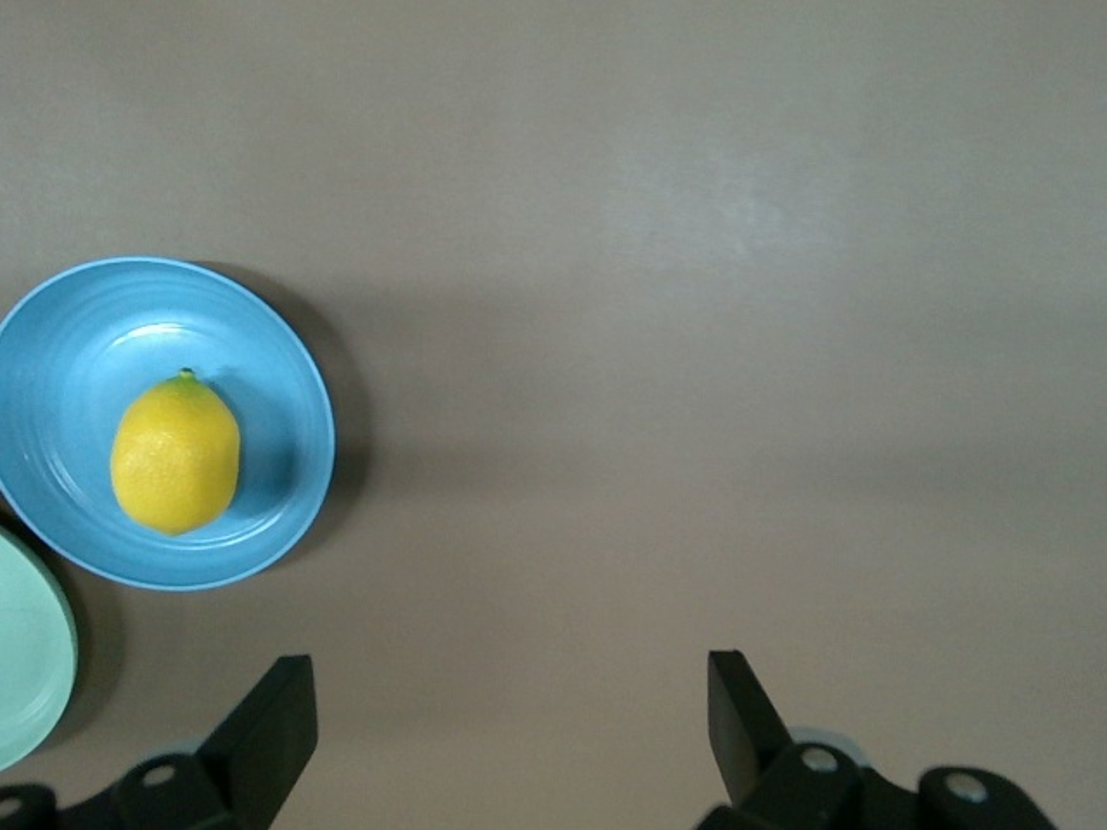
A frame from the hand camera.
(1) The yellow lemon wider than 0.1 m?
Solution: Nope.
(2) The yellow lemon stays where it is. Does the mint-green plate at 26,664 need to move up or down in the image to get there?
Solution: Up.
(3) Should the yellow lemon be slid right or left to be centred horizontally, assuming the camera doesn't move?
Solution: Right.
(4) Tell me if the mint-green plate at 26,664 is up or down from the blue plate at 102,338 in this photo.
Solution: Down.
(5) which way must the mint-green plate at 26,664 travel sideways to end up centred in the photo?
Solution: Right.
(6) Which horizontal direction must the blue plate at 102,338 itself travel to be centred in the picture?
Solution: Right.
